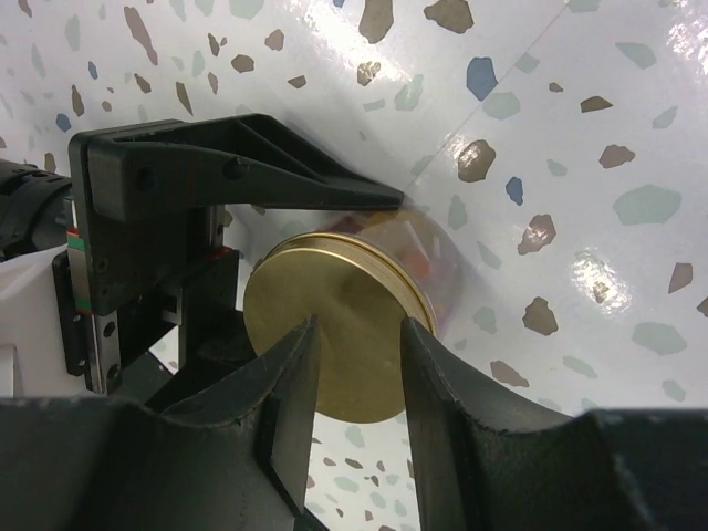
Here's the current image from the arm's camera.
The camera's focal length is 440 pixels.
Work out how far point (230, 56) is from the camera's viewpoint. -> 21.4 cm
How far from the camera would you say the lid at (332, 332) is? -> 17.0 cm
I need to know: is point (465, 135) nearer the camera than point (591, 18) is? Reply YES or NO. -> NO
Distance of point (165, 354) from the lens? -> 36.4 cm
